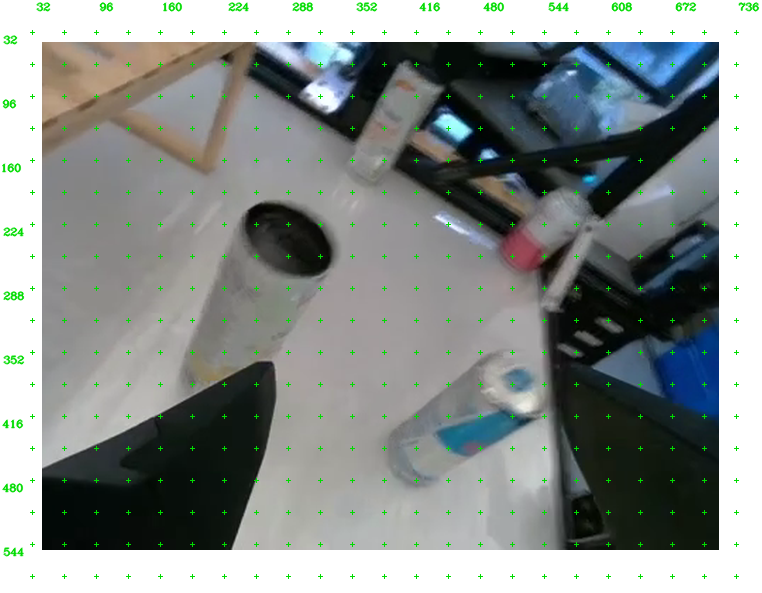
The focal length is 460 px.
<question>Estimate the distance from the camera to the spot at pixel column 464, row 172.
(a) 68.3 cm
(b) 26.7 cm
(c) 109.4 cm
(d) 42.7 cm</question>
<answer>a</answer>
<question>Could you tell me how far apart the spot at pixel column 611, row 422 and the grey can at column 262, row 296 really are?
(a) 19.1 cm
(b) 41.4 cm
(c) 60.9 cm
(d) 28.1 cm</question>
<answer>a</answer>
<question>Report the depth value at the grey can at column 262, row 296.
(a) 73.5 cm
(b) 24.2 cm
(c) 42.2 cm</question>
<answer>b</answer>
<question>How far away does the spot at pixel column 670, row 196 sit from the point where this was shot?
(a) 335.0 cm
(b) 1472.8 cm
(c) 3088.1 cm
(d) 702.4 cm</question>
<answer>a</answer>
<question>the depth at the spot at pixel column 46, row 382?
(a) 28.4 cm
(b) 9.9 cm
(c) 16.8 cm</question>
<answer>a</answer>
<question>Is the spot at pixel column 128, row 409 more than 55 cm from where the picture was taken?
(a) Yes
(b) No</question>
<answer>b</answer>
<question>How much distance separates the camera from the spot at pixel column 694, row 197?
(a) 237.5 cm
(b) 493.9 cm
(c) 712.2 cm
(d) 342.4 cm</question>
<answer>d</answer>
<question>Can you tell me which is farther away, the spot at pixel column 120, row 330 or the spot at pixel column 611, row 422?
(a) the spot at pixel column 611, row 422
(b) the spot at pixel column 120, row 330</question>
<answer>b</answer>
